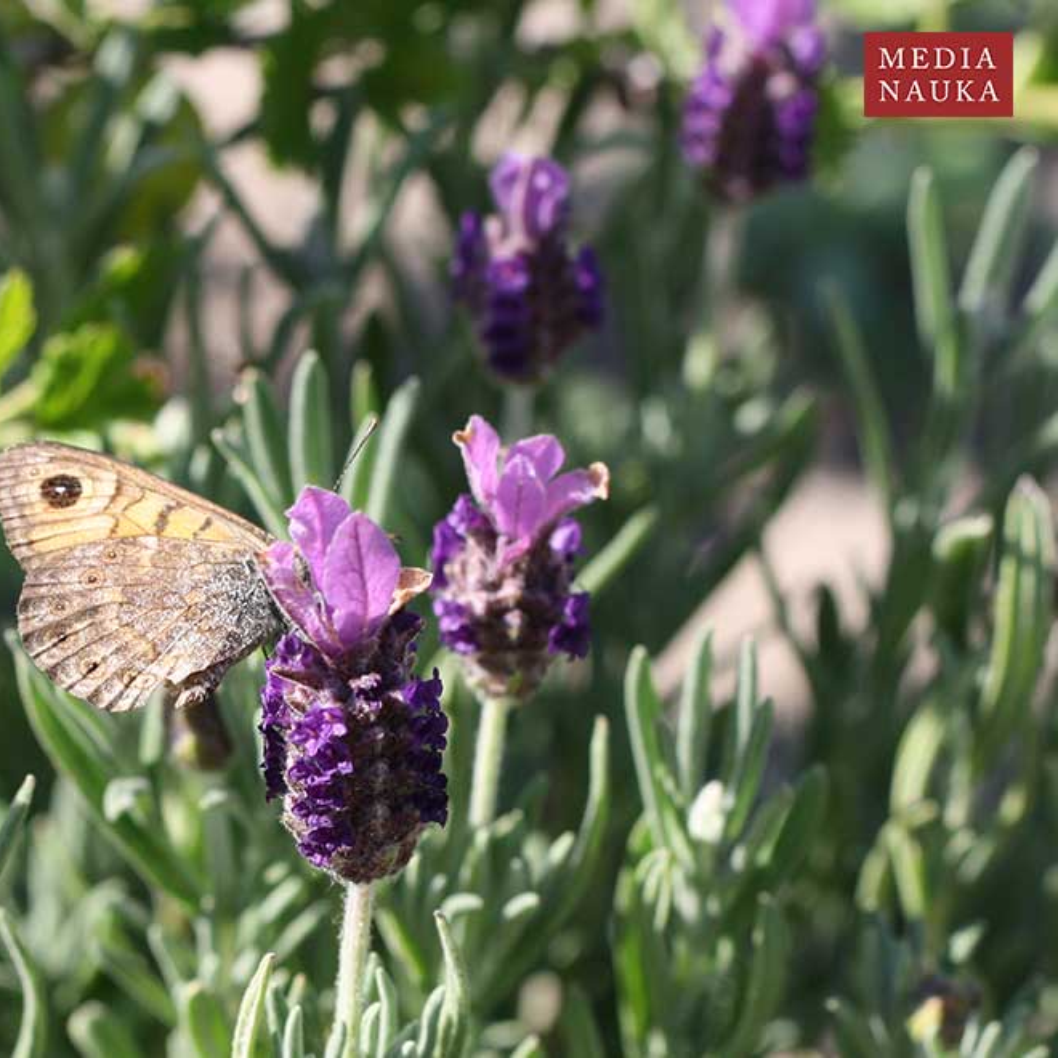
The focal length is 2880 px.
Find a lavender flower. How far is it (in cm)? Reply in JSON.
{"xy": [350, 694], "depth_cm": 27.3}
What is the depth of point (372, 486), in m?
0.331
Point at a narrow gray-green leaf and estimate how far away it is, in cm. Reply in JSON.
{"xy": [933, 284], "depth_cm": 37.3}
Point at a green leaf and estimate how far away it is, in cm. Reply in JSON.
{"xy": [100, 779], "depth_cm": 33.0}
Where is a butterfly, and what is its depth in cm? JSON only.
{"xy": [127, 576], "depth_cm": 29.8}
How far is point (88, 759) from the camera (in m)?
0.328
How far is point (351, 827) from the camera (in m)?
0.273
